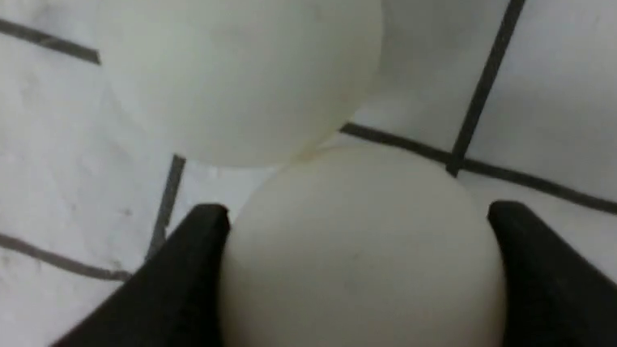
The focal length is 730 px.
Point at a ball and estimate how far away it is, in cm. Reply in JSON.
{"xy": [364, 263], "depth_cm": 8.7}
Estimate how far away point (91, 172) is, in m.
0.131
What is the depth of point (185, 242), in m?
0.100
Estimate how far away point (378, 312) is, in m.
0.085
